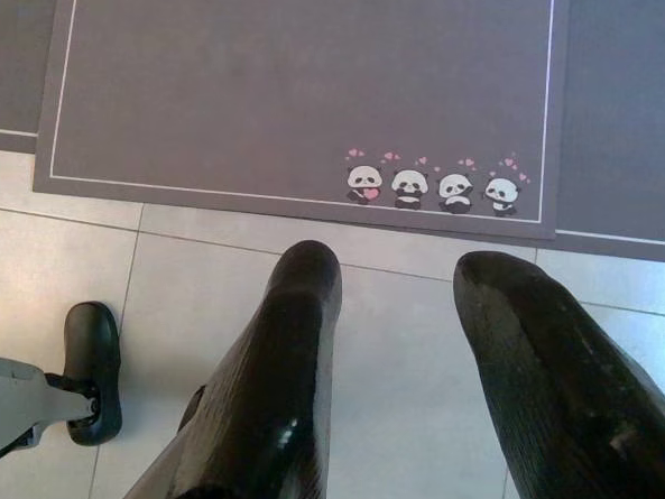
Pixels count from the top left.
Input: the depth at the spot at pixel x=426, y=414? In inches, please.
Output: 24.0 in
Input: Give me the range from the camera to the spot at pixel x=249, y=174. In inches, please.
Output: 24.6 in
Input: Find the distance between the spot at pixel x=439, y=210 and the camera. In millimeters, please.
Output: 603 mm
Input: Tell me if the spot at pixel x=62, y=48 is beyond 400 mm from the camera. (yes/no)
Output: Yes
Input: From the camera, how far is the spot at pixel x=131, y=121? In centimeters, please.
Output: 63.9 cm
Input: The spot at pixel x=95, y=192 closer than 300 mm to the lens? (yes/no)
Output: No
